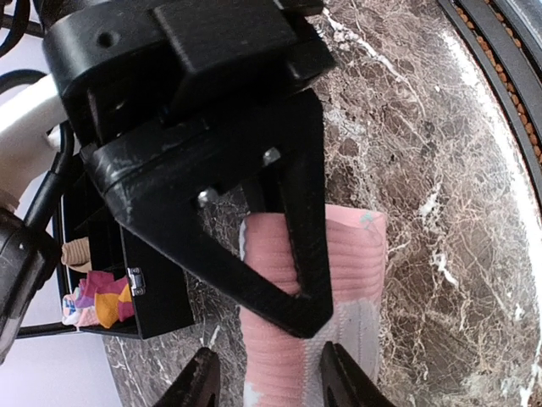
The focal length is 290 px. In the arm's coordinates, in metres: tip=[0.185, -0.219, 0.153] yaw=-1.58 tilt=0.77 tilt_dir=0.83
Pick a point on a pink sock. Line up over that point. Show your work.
Pink sock: pixel (283, 370)
Going straight down, the gripper lands at: (271, 358)
Gap right in the picture ≈ 0.004 m
Gap up in the picture ≈ -0.004 m
Picture right, in the arm's axes = (cos(yaw), sin(yaw)) = (cos(-1.58), sin(-1.58)) = (-0.009, -1.000)
Picture up, in the arm's axes = (-sin(yaw), cos(yaw)) = (1.000, -0.009)
Move = gap right × picture right + gap up × picture up = 0.004 × (-0.009, -1.000) + (-0.004) × (1.000, -0.009) = (-0.004, -0.004) m
Target = tip + move = (0.185, -0.219) + (-0.004, -0.004) = (0.181, -0.223) m
Length of the move = √((-0.004)² + (-0.004)²) = 0.006 m
Lined up before moving (within 0.02 m)? 0.006 < 0.02, so yes
